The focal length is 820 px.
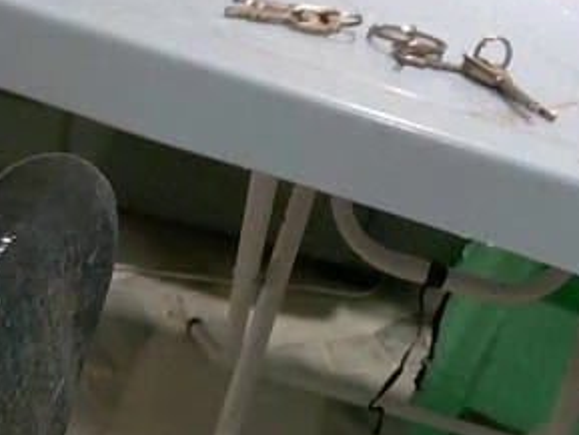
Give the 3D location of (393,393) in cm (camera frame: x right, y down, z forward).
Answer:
(15.9, 26.2, 125.4)

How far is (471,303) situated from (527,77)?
26.40 inches

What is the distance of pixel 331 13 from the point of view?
1.380 feet

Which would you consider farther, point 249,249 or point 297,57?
point 249,249

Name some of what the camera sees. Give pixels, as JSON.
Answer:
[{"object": "green box", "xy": [525, 355]}]

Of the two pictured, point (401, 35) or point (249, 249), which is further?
point (249, 249)

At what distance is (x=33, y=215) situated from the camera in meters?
0.082

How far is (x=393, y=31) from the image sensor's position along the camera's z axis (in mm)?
426

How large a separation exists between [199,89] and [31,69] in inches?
2.94

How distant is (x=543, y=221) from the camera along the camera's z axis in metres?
0.321

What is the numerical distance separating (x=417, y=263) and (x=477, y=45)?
40.4cm

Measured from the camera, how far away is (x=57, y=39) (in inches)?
13.28

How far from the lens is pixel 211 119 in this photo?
0.332 metres

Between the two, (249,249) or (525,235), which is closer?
(525,235)

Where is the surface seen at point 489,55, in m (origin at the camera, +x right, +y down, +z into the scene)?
(0.113, -0.092, 0.447)

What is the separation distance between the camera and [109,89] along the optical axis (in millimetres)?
336

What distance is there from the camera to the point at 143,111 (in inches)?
13.25
